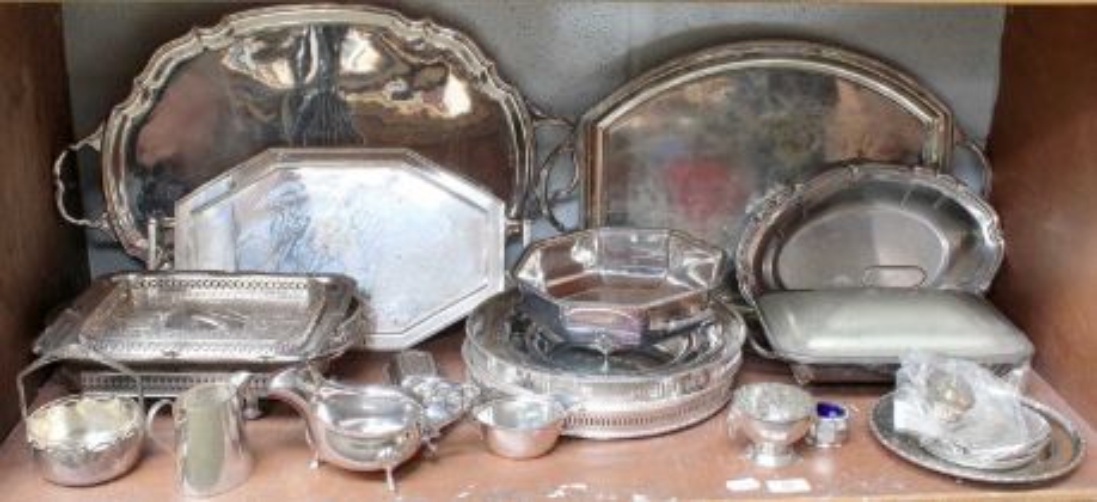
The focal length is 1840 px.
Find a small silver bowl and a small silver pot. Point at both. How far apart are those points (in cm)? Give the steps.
Small silver bowl: at (519, 426), depth: about 209.7 cm
Small silver pot: at (84, 429), depth: about 211.7 cm
Offset in the image plane: about 50.1 cm
Depth offset = 211.7 - 209.7 = 2.0 cm
Straight-line distance = sqrt(offset in the image plane^2 + depth offset^2) = sqrt(50.1^2 + 2.0^2) = 50.1 cm
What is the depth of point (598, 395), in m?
2.116
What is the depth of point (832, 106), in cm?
240.6
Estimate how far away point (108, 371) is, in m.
2.139
